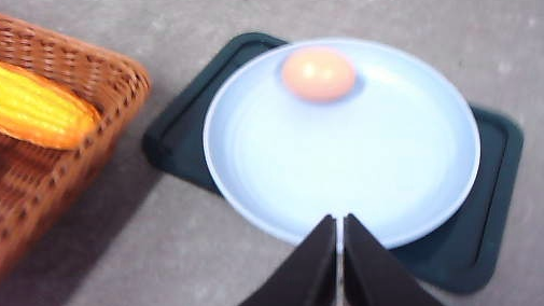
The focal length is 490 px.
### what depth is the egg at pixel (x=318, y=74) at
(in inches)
In camera coordinates, the egg at pixel (x=318, y=74) has a depth of 14.6 in.

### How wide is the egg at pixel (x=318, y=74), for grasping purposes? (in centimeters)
To fit around the egg at pixel (x=318, y=74), the fingers should spread 5.9 cm.

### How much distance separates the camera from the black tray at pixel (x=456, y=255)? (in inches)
From where the picture was taken, the black tray at pixel (x=456, y=255) is about 12.7 in away.

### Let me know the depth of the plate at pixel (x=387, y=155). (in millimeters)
The distance between the lens and the plate at pixel (x=387, y=155) is 369 mm.

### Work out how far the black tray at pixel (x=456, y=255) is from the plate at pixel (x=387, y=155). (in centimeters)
distance from the black tray at pixel (x=456, y=255) to the plate at pixel (x=387, y=155) is roughly 8.7 cm

